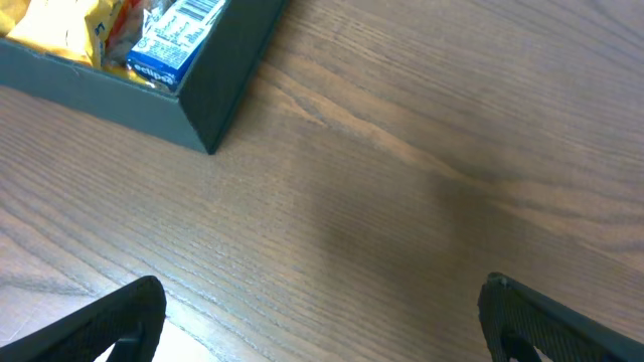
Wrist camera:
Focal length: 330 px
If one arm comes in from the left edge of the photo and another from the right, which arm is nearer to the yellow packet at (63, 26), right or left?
left
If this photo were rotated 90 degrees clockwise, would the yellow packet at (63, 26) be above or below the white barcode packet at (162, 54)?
above
